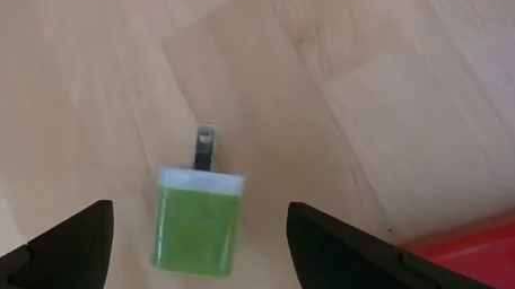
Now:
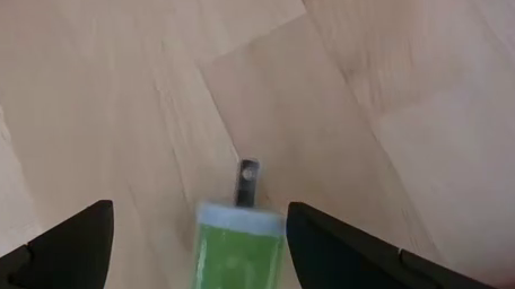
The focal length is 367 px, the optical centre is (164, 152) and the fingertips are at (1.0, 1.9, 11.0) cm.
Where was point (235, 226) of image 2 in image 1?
[195, 187]
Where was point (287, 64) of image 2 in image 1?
[242, 34]
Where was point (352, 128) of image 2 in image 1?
[303, 93]
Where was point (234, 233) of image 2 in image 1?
[194, 194]
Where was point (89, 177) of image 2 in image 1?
[55, 156]
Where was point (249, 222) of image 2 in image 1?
[208, 183]
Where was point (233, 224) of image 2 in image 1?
[193, 185]
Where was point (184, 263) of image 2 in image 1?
[147, 226]
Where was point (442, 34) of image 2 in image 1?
[384, 4]
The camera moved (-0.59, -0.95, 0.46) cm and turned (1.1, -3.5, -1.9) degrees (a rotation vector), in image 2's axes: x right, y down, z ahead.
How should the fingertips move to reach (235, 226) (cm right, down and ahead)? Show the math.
Same point in image 1: (195, 187)
Lens distortion: small
With the camera's turn undone = (195, 187) rotated by (-1.1, 3.5, 1.9) degrees = (216, 196)
Parallax in y = 196 - 226 = -30 px
Pixels from centre = 196 - 152 = 44 px
Depth = (focal length * move down - pixels from centre * move ahead) / parallax = (367 * (-0.95) - 44 * 0.46) / (-30) = (-348.65 - 20.24) / (-30) = -368.89 / (-30) = 12.3 cm
Right of the camera = (x - centre x) * depth / focal length = (235 - 164) * 12.3 / 367 = 2.4 cm
Down from the camera = (y - centre y) * depth / focal length = (226 - 152) * 12.3 / 367 = 2.5 cm
Offset = (right, down, depth) - fingertips = (2.4, 2.5, 12.3) - (1.0, 1.9, 11.0) = (1.4, 0.6, 1.3) cm
Between the fingers? maybe
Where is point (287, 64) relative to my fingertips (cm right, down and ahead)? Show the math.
Same point in image 1: (242, 34)
Lens distortion: small
With the camera's turn undone = (242, 34) rotated by (-1.1, 3.5, 1.9) degrees = (269, 43)
Parallax in y = 43 - 64 = -21 px
Pixels from centre = 43 - 152 = -109 px
Depth = (focal length * move down - pixels from centre * move ahead) / parallax = (367 * (-0.95) - (-109) * 0.46) / (-21) = (-348.65 - (-50.14)) / (-21) = -298.51 / (-21) = 14.2 cm
Right of the camera = (x - centre x) * depth / focal length = (287 - 164) * 14.2 / 367 = 4.8 cm
Down from the camera = (y - centre y) * depth / focal length = (64 - 152) * 14.2 / 367 = -3.4 cm
Offset = (right, down, depth) - fingertips = (4.8, -3.4, 14.2) - (1.0, 1.9, 11.0) = (3.8, -5.3, 3.2) cm
Between the fingers? no
